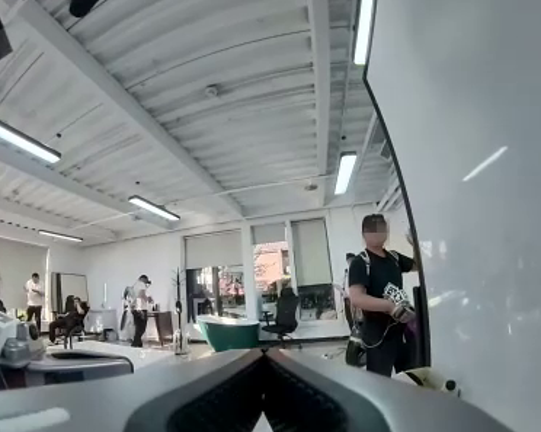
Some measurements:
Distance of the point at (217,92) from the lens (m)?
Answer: 1.79
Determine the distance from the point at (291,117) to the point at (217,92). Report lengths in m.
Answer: 0.79
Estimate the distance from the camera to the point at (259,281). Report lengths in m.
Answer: 3.93
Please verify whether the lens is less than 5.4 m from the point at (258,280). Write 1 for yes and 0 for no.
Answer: 1
